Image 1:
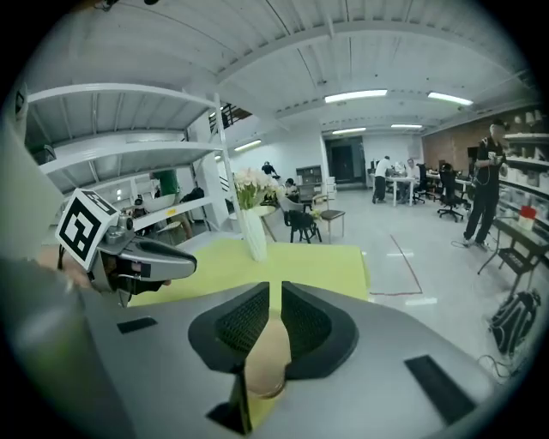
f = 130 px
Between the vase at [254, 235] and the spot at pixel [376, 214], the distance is 311cm.
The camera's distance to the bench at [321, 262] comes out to 43cm.
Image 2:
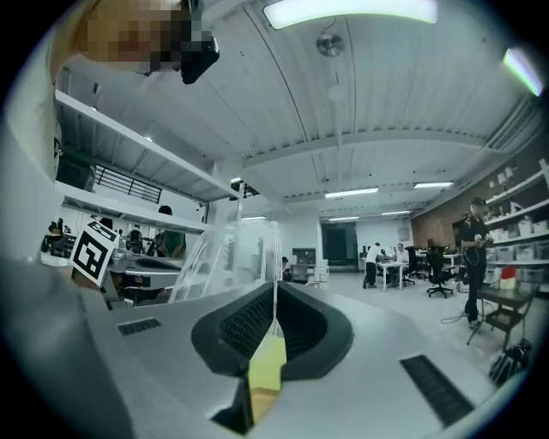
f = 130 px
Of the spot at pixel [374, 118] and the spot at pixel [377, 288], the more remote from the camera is the spot at pixel [377, 288].
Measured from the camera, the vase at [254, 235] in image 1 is 45cm away.
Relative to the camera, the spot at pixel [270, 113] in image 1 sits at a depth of 273cm.
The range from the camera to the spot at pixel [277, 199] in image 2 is 386cm.
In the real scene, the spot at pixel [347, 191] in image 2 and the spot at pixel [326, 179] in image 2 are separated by 60cm, point to point.
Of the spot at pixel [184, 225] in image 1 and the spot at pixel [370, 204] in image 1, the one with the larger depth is the spot at pixel [370, 204] in image 1.
